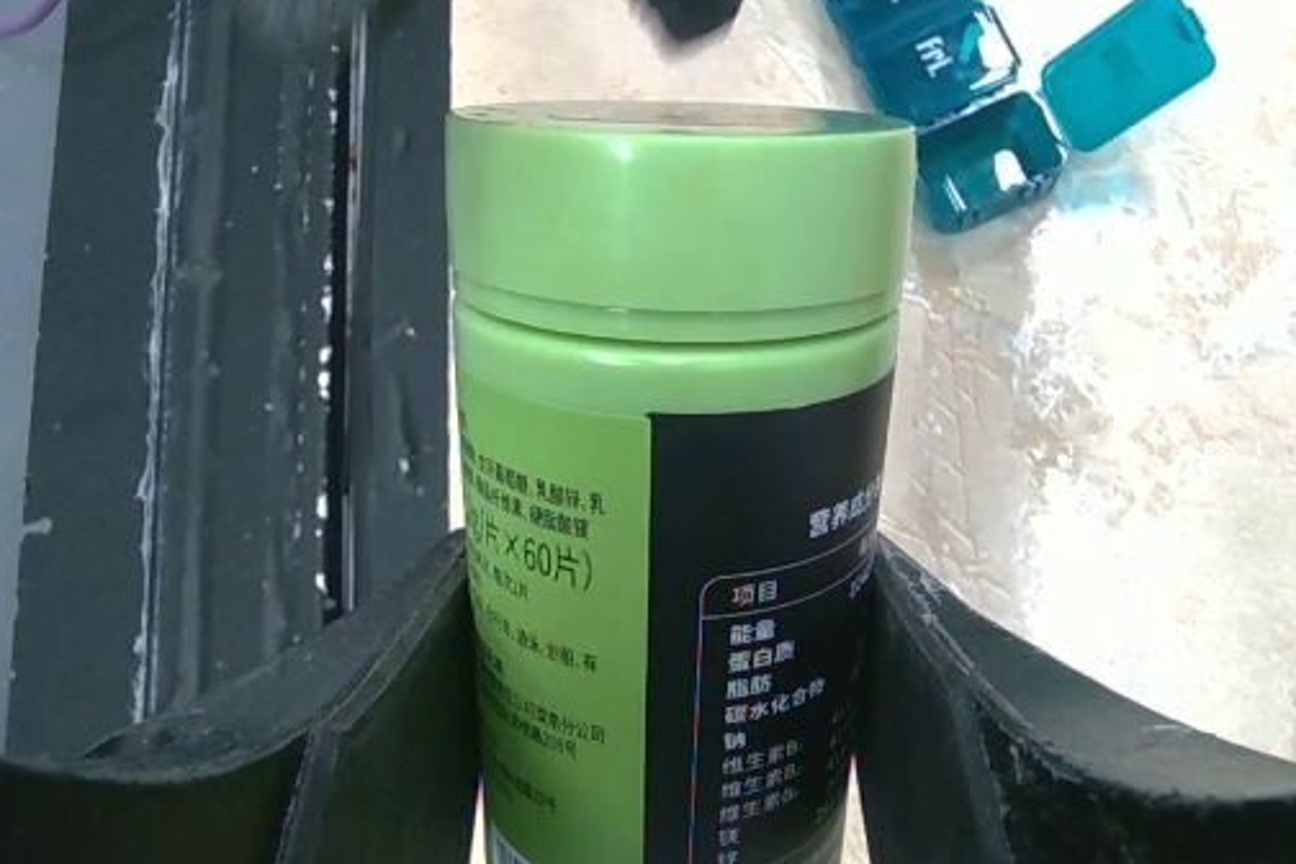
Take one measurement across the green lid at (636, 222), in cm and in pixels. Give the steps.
Real size ≈ 4.4 cm
Edge pixels: (451, 222), (906, 222)
Apparent size = 906 - 451 = 455 px
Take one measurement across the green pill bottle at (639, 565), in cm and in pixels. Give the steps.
Real size ≈ 4.4 cm
Edge pixels: (471, 565), (870, 565)
Apparent size = 870 - 471 = 399 px
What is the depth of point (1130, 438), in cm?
27.6
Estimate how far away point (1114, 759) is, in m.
0.07
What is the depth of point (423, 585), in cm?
11.8
